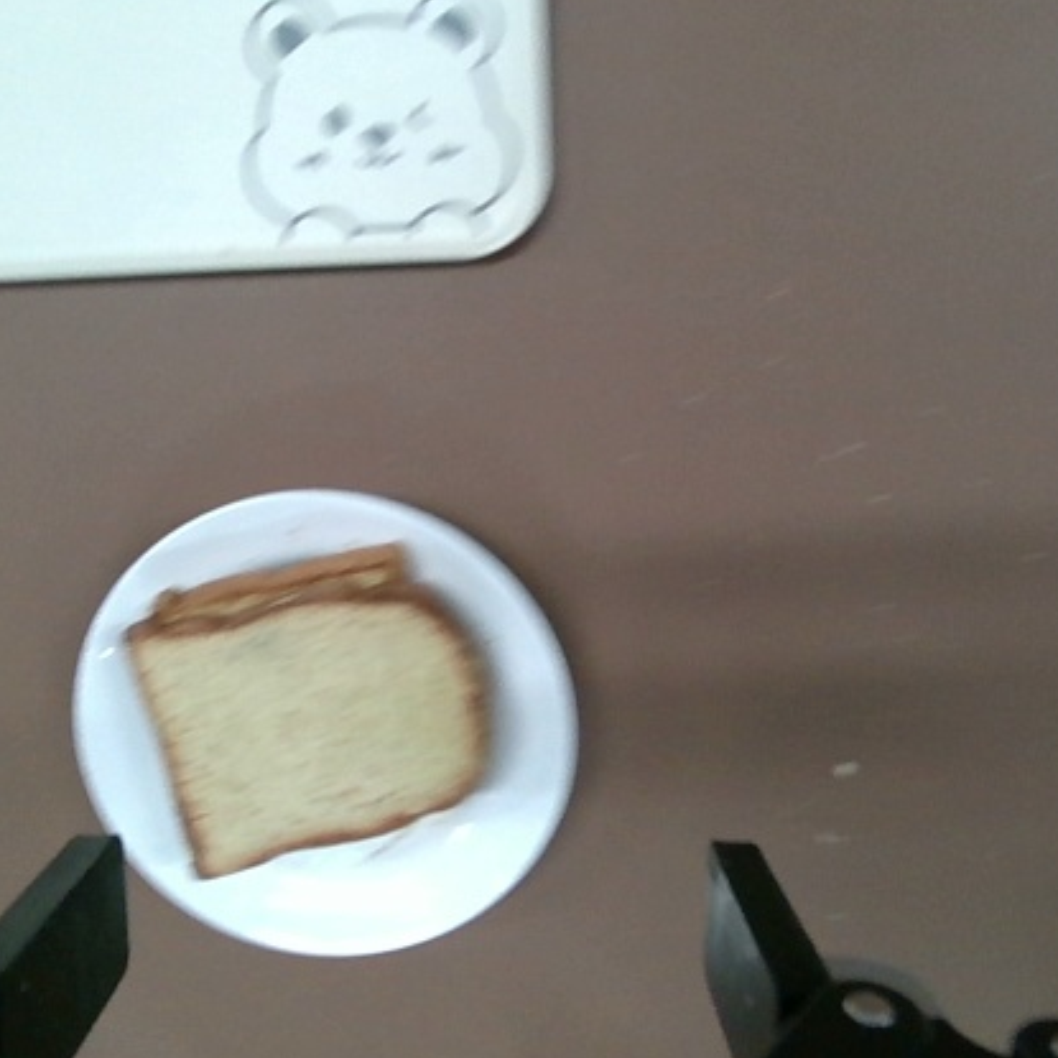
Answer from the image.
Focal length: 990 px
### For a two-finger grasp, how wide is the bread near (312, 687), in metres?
0.137 m.

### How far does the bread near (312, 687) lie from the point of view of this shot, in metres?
0.412 m.

